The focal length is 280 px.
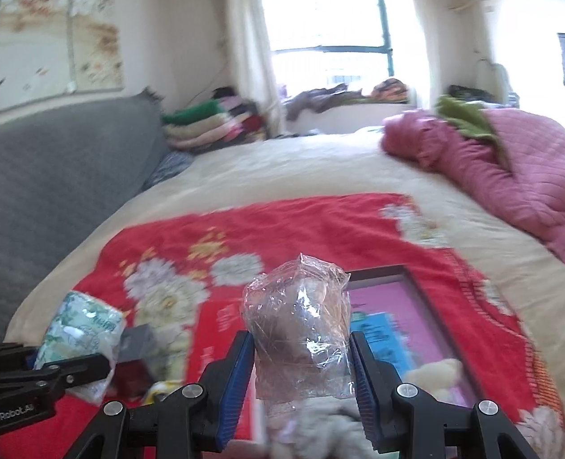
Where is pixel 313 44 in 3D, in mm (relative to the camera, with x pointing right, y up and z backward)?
(341, 2439, -3004)

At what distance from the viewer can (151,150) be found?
1.553 metres

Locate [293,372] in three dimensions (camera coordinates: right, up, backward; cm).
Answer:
(0.4, -5.3, -9.2)

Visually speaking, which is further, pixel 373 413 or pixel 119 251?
pixel 119 251

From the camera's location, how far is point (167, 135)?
1.853 meters

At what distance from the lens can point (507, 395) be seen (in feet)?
0.626

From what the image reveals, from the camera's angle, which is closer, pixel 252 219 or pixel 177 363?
pixel 177 363

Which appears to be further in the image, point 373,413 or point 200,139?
point 200,139

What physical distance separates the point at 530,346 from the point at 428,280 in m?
0.207

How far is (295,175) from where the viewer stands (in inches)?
40.92

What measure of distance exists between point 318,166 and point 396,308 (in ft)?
2.748

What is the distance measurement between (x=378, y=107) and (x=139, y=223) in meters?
2.742

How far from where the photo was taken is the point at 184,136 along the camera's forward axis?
1863mm

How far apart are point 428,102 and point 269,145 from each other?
197.5cm

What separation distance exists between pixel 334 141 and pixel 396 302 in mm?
1339

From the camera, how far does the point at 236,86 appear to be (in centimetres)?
250.0

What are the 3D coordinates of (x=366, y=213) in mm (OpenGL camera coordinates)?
(202, 41, -647)

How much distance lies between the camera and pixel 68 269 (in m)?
0.674

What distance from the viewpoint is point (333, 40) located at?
297.0cm

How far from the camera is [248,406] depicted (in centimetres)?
20.2

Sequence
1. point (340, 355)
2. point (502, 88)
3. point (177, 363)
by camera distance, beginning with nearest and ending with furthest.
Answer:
point (340, 355), point (177, 363), point (502, 88)

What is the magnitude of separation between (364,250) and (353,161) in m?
0.717

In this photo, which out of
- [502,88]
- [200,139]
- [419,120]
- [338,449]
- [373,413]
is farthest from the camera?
[502,88]
